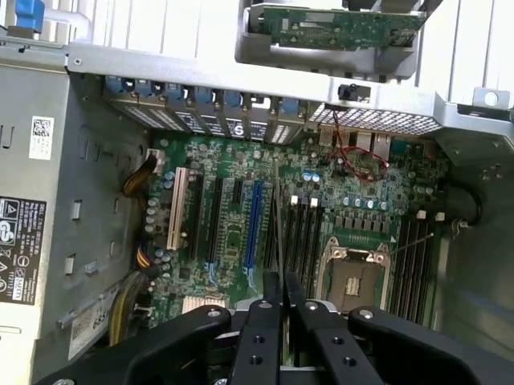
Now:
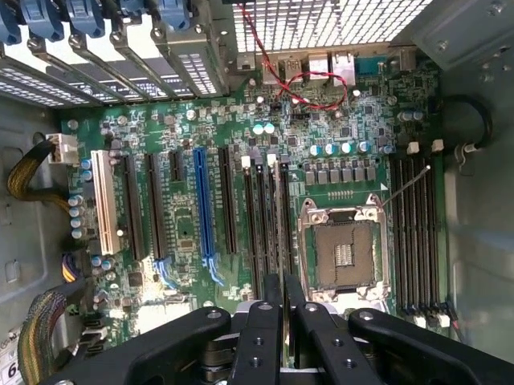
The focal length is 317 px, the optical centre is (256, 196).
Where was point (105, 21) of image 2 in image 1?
[241, 98]
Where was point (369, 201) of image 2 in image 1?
[379, 248]
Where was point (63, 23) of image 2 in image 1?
[213, 94]
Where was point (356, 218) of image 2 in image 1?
[368, 260]
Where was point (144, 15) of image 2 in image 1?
[266, 98]
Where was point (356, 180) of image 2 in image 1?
[373, 230]
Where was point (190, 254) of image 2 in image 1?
[233, 262]
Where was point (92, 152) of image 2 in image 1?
[177, 168]
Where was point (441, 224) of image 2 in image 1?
[432, 278]
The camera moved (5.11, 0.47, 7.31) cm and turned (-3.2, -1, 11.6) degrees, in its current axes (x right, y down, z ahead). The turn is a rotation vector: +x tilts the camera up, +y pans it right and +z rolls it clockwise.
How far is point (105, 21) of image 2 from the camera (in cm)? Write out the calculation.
Match in image 1: (241, 98)
Lens distortion: small
With the camera's turn undone = (241, 98) rotated by (3.2, 1, -11.6) degrees = (225, 83)
Disparity in x = 225 - 105 = 120 px
Pixels from centre = 225 - 256 = -31 px
Depth = (focal length * move right - pixels from centre * move ahead) / disparity = (317 * 5.11 - (-31) * 7.31) / 120 = (1619.87 - (-226.61)) / 120 = 1846.48 / 120 = 15.4 cm
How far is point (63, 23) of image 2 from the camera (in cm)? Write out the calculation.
Match in image 1: (213, 94)
Lens distortion: small
With the camera's turn undone = (213, 94) rotated by (3.2, 1, -11.6) degrees = (196, 85)
Disparity in x = 196 - 63 = 133 px
Pixels from centre = 196 - 256 = -60 px
Depth = (focal length * move right - pixels from centre * move ahead) / disparity = (317 * 5.11 - (-60) * 7.31) / 133 = (1619.87 - (-438.6)) / 133 = 2058.47 / 133 = 15.5 cm
